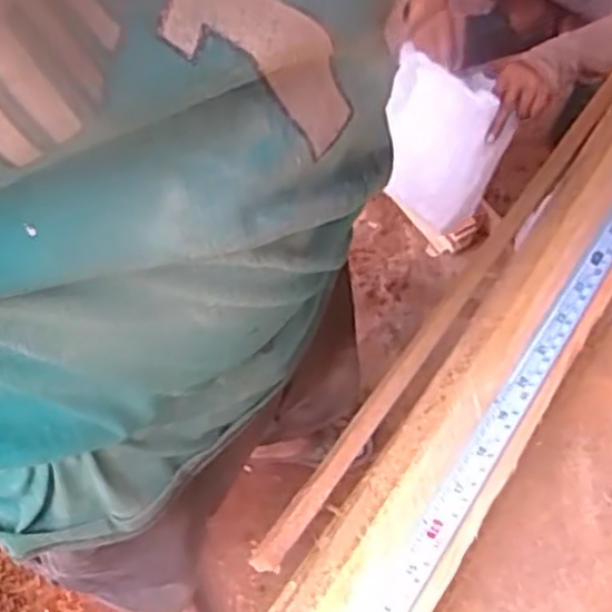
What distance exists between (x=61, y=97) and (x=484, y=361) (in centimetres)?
30.7

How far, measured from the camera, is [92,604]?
107.8 cm

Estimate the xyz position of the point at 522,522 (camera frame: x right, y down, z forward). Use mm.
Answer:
(120, 125, 433)

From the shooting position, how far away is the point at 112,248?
10.08 inches

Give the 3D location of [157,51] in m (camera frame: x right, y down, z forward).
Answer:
(-0.043, -0.069, 0.226)

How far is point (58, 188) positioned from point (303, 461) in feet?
3.483

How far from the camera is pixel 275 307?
335 mm

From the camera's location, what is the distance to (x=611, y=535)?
43.3 centimetres

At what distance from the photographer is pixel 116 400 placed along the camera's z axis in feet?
1.070

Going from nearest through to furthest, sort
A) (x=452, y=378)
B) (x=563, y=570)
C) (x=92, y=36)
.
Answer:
(x=92, y=36) < (x=563, y=570) < (x=452, y=378)

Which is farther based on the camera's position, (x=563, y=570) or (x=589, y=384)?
(x=589, y=384)

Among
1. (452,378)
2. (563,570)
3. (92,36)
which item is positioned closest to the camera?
(92,36)

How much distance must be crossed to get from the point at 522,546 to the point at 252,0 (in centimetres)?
31.6

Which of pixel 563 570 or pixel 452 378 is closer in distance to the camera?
pixel 563 570

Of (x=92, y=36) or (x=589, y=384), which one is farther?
(x=589, y=384)

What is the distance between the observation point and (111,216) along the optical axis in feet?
0.838

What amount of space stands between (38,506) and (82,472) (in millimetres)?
36

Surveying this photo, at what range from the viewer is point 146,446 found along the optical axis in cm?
42.7

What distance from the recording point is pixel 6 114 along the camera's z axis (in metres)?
0.195

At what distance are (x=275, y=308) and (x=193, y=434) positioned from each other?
15.2 cm

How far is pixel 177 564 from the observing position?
56.0 centimetres

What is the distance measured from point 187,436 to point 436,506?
0.156 m

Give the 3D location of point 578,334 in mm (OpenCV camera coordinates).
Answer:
(150, 21, 457)
